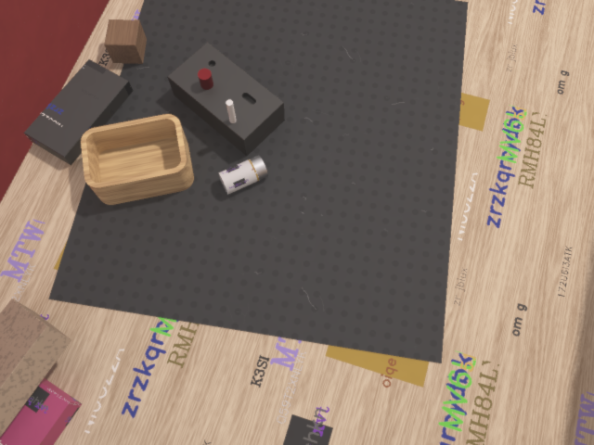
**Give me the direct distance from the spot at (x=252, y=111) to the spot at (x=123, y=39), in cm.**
18.5

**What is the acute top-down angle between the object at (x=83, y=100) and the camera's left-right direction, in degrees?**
58

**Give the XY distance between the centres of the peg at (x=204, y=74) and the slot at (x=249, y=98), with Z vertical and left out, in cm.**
5.2

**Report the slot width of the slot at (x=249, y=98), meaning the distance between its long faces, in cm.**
0.8

